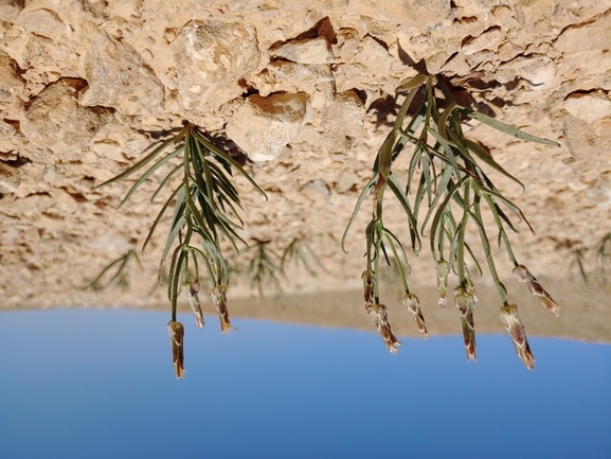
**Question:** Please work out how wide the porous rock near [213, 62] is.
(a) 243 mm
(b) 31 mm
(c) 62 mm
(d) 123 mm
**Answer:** b

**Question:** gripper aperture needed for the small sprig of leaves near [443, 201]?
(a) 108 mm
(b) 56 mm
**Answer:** b

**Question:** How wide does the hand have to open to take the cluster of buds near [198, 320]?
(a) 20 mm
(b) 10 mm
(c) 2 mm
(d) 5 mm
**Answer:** a

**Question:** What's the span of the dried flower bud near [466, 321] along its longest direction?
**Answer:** 22 mm

